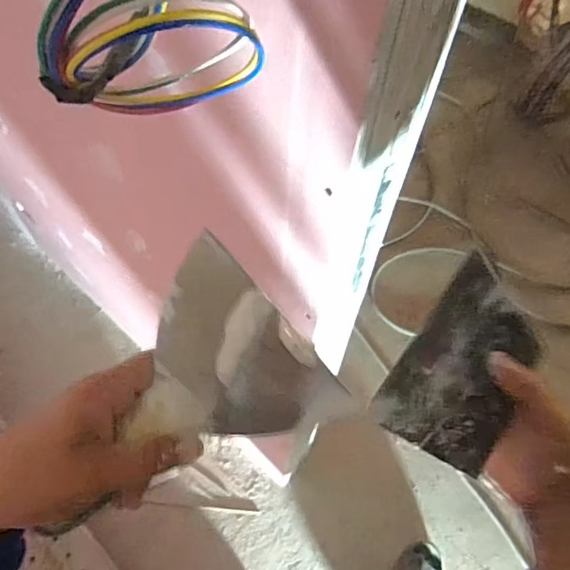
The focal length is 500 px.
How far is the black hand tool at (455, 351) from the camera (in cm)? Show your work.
Edge pixels: (484, 257), (385, 429)
Real span parallel to the image plane ≈ 13.6 cm
Apparent span = √((484 - 385)² + (429 - 257)²) = 198 px
Depth = focal length · real span / apparent span = 500 · 13.6 / 198 = 34.3 cm
